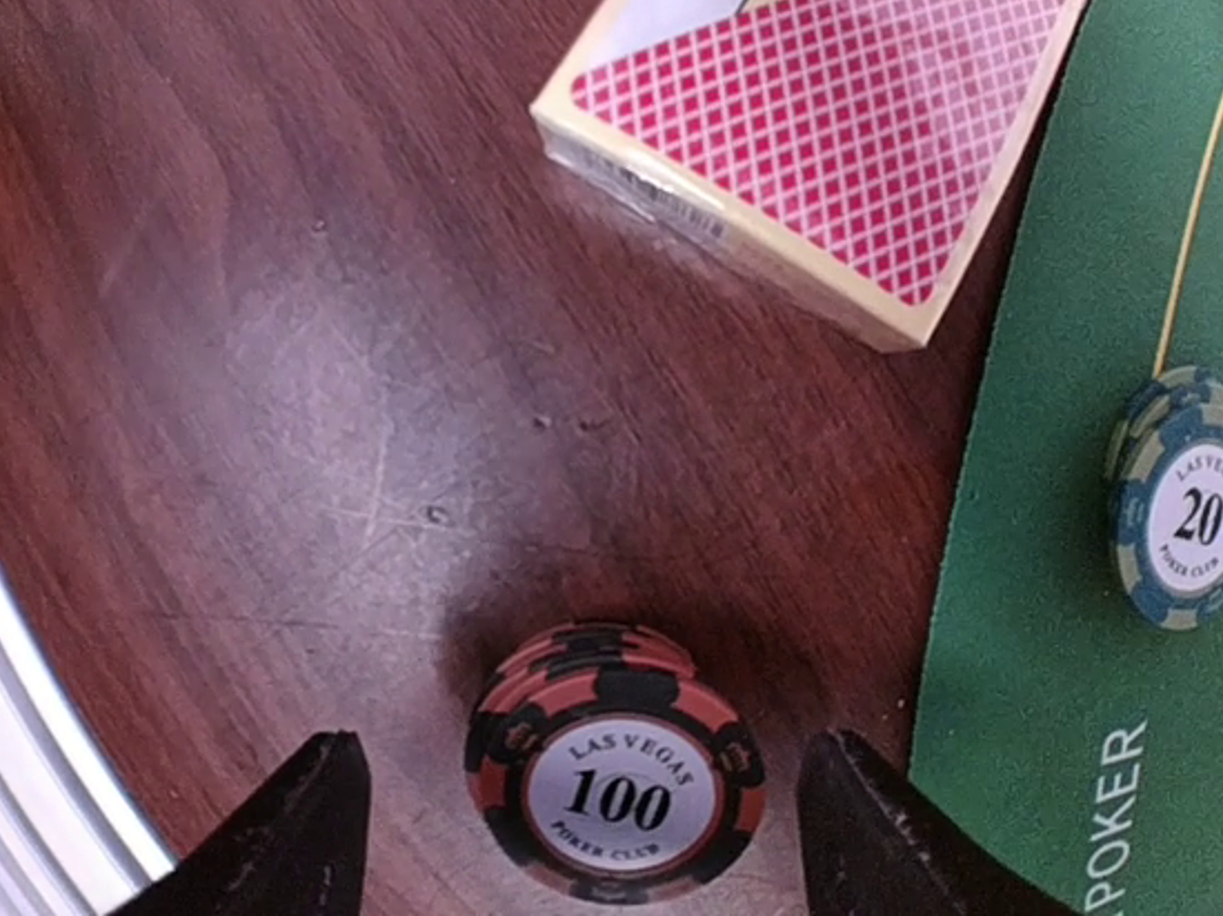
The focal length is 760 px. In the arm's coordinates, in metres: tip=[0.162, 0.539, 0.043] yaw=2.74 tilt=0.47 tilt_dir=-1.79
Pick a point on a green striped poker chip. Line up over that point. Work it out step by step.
Green striped poker chip: pixel (1190, 503)
Going straight down, the gripper lands at: (583, 780)
Gap right in the image ≈ 0.103 m
Gap up in the image ≈ 0.032 m
Image right, in the arm's axes = (cos(yaw), sin(yaw)) = (cos(2.74), sin(2.74)) = (-0.920, 0.391)
Image up, in the arm's axes = (-sin(yaw), cos(yaw)) = (-0.391, -0.920)
Move = gap right · image right + gap up · image up = 0.103 · (-0.920, 0.391) + 0.032 · (-0.391, -0.920) = (-0.107, 0.011) m
Goal = tip + move = (0.162, 0.539) + (-0.107, 0.011) = (0.055, 0.550) m
Length of the move = √((-0.107)² + 0.011²) = 0.108 m
Lined up before moving (within 0.02 m)? 0.108 ≥ 0.02, so no
